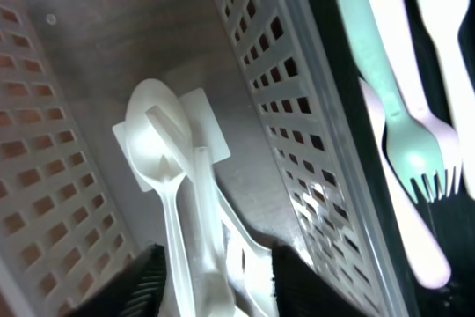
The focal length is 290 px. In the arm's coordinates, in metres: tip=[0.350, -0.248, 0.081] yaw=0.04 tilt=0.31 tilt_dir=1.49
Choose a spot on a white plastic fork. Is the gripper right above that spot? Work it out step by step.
White plastic fork: pixel (400, 36)
Going straight down, the gripper lands at: (209, 195)
Error right in the picture ≈ 0.106 m
Error up in the picture ≈ 0.094 m
Picture right, in the arm's axes = (cos(yaw), sin(yaw)) = (cos(0.04), sin(0.04)) = (0.999, 0.040)
Picture up, in the arm's axes = (-sin(yaw), cos(yaw)) = (-0.040, 0.999)
Move = error right × picture right + error up × picture up = 0.106 × (0.999, 0.040) + 0.094 × (-0.040, 0.999) = (0.102, 0.098) m
New position = tip + move = (0.350, -0.248) + (0.102, 0.098) = (0.452, -0.150) m
Length of the move = √(0.102² + 0.098²) = 0.141 m
Lined up (within 0.02 m)? 0.141 ≥ 0.02, so no
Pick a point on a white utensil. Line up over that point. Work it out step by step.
White utensil: pixel (443, 13)
Going straight down, the gripper lands at: (209, 195)
Error right in the picture ≈ 0.127 m
Error up in the picture ≈ 0.105 m
Picture right, in the arm's axes = (cos(yaw), sin(yaw)) = (cos(0.04), sin(0.04)) = (0.999, 0.040)
Picture up, in the arm's axes = (-sin(yaw), cos(yaw)) = (-0.040, 0.999)
Move = error right × picture right + error up × picture up = 0.127 × (0.999, 0.040) + 0.105 × (-0.040, 0.999) = (0.123, 0.110) m
New position = tip + move = (0.350, -0.248) + (0.123, 0.110) = (0.473, -0.138) m
Length of the move = √(0.123² + 0.110²) = 0.165 m
Lined up already (within 0.02 m)? 0.165 ≥ 0.02, so no
